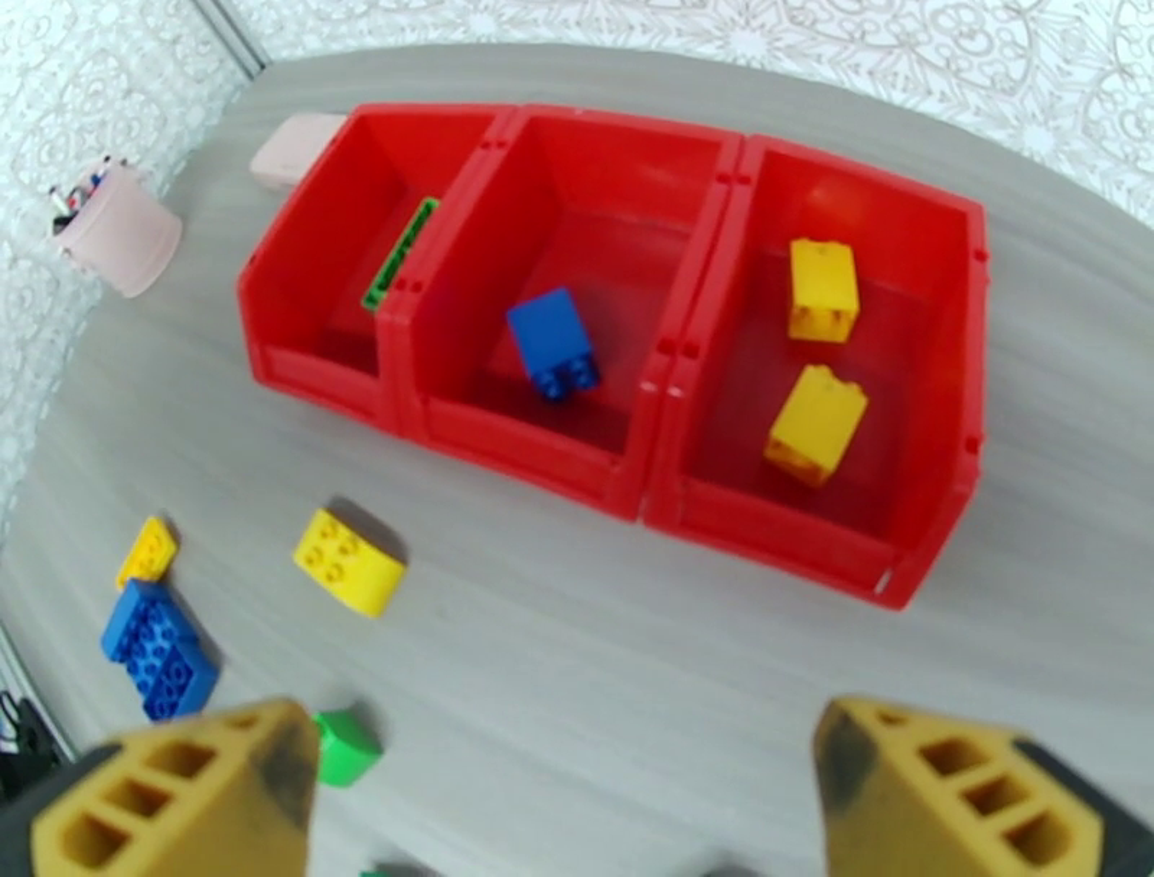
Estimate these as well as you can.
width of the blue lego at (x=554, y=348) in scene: 3 cm
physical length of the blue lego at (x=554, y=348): 5 cm
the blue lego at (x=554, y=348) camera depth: 28 cm
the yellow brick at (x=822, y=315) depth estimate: 26 cm
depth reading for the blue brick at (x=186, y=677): 28 cm
